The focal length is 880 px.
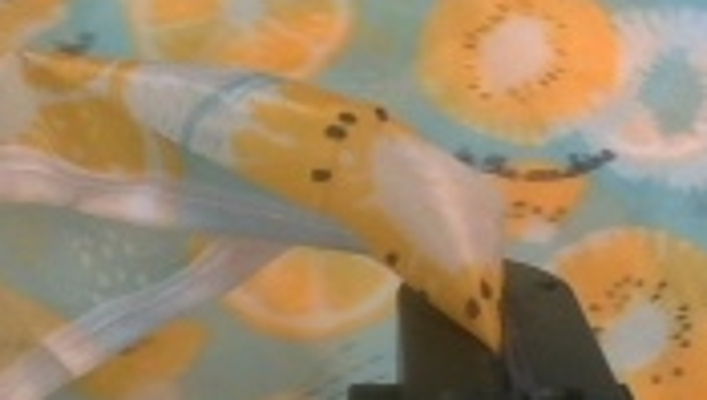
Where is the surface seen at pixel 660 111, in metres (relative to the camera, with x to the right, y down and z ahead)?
(0.068, -0.019, 0.193)

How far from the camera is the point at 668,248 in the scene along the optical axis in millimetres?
177

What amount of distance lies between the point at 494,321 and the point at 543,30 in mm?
121

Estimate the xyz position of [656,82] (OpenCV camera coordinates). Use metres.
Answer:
(0.068, -0.026, 0.197)

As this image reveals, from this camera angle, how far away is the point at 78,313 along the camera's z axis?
17.8 cm

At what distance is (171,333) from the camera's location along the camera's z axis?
17.9 centimetres

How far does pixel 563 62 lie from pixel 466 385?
13.1 cm

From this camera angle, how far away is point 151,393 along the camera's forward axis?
17.4 cm

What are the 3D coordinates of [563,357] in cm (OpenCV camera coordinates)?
(2.2, 1.6, 8.8)

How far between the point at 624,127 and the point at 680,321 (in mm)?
46

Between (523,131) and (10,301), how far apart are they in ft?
0.374

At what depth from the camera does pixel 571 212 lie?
0.184m

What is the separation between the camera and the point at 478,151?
0.634 ft

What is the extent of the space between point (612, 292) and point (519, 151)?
3.8 centimetres

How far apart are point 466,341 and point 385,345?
3.12 inches

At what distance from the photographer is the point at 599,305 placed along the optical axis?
17.3cm

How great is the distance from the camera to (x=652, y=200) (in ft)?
0.602

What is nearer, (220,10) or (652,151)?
(652,151)

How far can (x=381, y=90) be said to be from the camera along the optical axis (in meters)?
0.202
